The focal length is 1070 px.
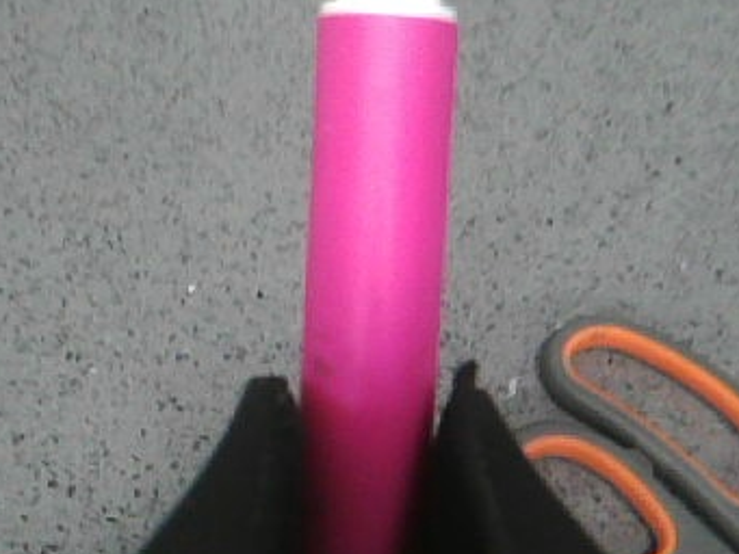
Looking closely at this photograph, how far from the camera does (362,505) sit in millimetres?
105

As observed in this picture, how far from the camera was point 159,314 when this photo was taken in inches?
12.16

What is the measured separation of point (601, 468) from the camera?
28.3cm

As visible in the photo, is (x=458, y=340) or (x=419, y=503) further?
(x=458, y=340)

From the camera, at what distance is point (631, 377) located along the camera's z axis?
30.7 centimetres

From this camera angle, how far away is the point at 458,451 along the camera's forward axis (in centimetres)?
9.9

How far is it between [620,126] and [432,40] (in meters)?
0.269

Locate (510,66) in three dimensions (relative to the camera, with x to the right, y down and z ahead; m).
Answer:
(0.050, -0.074, 0.369)

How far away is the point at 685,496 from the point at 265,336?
0.392 feet

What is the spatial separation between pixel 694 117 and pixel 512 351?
114 mm

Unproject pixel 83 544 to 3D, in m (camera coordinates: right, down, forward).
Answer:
(-0.070, 0.065, 0.274)

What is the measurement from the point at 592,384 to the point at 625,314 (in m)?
0.032

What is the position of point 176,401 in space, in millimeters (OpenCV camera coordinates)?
(-52, 33, 295)

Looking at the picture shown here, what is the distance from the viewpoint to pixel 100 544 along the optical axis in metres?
0.274

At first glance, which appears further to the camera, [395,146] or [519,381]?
[519,381]

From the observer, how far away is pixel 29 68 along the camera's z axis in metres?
0.358

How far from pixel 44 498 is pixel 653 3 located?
10.58 inches

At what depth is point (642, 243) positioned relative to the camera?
0.331 m

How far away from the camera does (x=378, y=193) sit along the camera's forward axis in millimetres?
100

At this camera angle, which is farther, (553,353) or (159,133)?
(159,133)

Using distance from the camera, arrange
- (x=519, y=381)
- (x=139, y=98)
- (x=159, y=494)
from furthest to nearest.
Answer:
(x=139, y=98), (x=519, y=381), (x=159, y=494)

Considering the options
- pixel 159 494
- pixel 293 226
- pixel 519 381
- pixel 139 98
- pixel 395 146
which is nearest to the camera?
pixel 395 146
